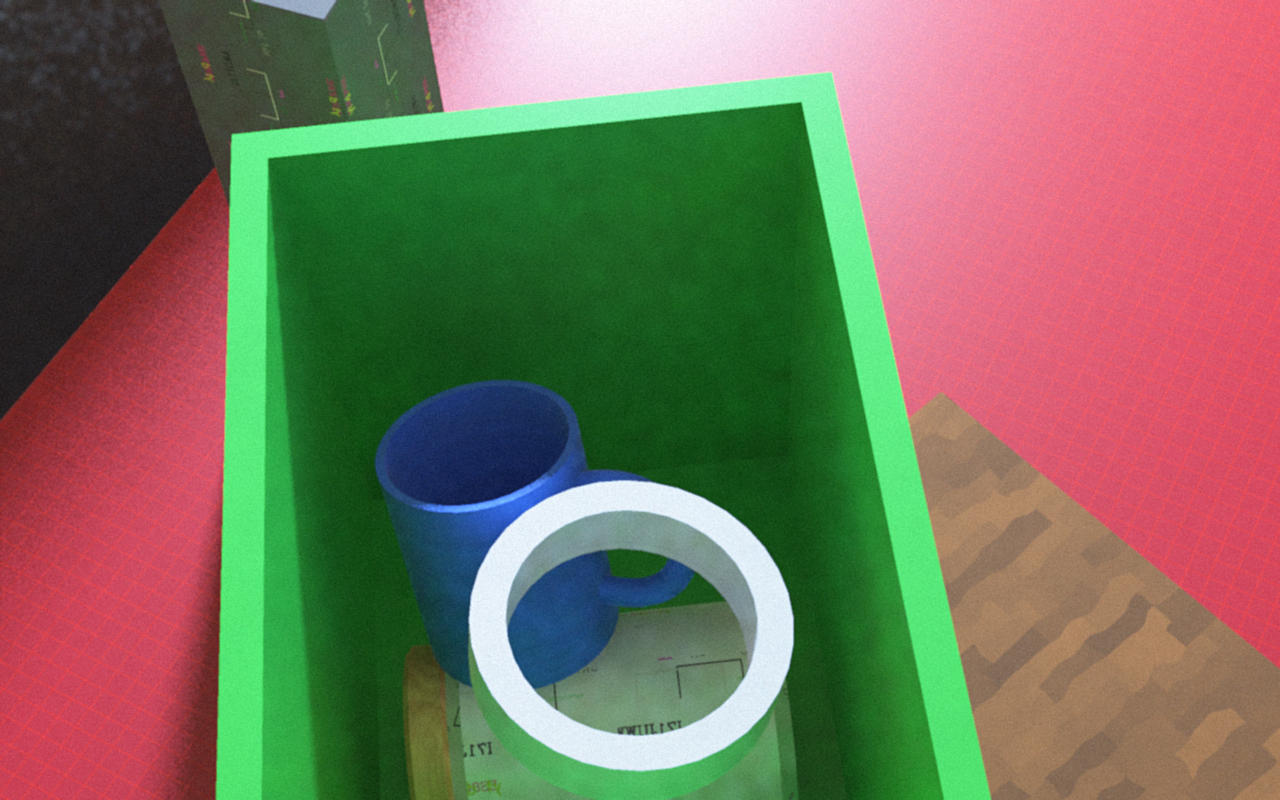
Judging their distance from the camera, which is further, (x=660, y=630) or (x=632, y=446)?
(x=632, y=446)

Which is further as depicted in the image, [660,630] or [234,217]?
[660,630]

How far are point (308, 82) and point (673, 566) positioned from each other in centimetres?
24.0

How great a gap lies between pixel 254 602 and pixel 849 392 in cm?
19.1

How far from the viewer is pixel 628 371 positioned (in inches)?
29.40

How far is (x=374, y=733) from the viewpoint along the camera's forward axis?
28.87 inches

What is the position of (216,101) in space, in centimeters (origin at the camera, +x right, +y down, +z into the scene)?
(-16.8, -11.8, 75.6)

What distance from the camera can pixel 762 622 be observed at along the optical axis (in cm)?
57.5

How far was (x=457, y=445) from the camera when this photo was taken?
2.178 feet

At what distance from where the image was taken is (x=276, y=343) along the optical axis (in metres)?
0.60

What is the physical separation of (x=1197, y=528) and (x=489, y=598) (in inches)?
13.66

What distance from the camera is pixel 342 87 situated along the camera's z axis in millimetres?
720

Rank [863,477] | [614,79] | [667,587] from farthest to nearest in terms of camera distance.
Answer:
[614,79] > [667,587] > [863,477]

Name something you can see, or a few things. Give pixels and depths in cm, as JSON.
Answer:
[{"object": "mug", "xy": [453, 543], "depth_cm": 61.0}]

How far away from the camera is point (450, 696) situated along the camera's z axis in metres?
0.66

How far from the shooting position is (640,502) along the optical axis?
1.954ft

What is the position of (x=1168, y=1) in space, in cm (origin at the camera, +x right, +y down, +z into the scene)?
(26.4, -19.9, 95.3)

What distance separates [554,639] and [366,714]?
0.11 metres
